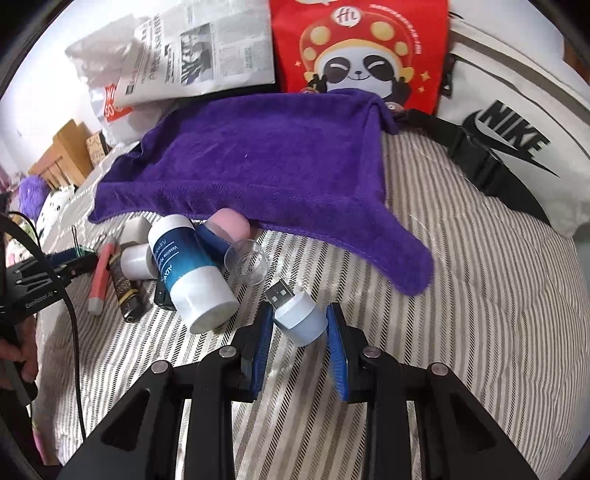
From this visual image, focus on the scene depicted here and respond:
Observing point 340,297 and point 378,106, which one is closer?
point 340,297

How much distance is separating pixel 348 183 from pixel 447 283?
0.379ft

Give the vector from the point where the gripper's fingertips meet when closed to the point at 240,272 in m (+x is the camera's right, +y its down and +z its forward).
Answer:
(-0.042, -0.021, 0.027)

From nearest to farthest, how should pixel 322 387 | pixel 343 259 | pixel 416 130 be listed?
pixel 322 387
pixel 343 259
pixel 416 130

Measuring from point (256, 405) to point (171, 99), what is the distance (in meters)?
0.49

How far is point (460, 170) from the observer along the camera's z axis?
0.671 ft

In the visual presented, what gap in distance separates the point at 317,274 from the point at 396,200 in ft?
0.33

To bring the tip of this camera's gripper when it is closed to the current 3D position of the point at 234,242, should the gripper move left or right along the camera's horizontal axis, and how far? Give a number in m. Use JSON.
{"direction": "left", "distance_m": 0.047}

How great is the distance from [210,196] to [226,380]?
136mm

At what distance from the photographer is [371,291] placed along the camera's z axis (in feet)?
0.46

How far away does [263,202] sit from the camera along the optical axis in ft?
0.50

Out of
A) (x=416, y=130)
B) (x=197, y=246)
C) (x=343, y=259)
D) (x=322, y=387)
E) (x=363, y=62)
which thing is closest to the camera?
(x=322, y=387)

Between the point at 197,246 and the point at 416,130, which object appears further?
the point at 416,130

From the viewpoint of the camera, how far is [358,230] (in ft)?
0.45

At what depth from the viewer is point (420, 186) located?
191mm

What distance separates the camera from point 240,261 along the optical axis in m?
0.16

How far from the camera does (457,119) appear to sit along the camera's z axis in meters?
0.21

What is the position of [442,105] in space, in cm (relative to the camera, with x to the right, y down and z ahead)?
(19.6, -19.9, 21.9)

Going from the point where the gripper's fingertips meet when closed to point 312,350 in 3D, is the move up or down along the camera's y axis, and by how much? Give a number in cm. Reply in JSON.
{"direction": "down", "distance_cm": 2.2}

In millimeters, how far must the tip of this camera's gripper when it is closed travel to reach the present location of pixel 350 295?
33

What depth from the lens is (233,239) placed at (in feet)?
0.51

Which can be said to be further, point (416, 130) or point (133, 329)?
point (416, 130)

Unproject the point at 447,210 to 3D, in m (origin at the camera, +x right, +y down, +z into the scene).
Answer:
(0.135, -0.037, 0.173)

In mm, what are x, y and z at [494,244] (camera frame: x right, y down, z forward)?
(174, -5, 147)

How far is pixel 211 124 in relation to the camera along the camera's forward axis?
0.29 m

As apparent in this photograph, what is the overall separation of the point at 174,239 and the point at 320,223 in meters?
0.10

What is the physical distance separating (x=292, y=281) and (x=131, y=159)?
0.952 feet
